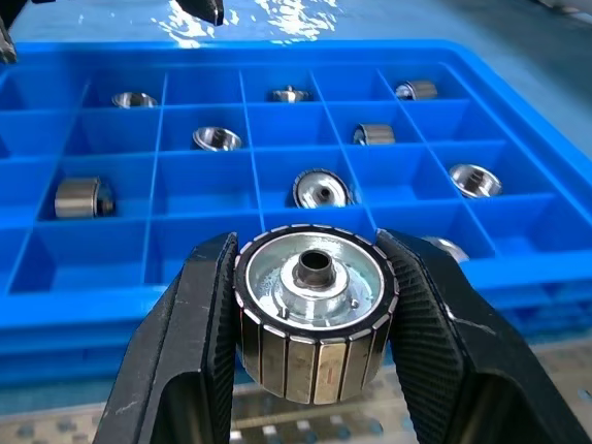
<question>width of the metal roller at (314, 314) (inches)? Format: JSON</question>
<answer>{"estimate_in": 1.1}</answer>
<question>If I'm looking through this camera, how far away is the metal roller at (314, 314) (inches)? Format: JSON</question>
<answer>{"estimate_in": 2.9}</answer>
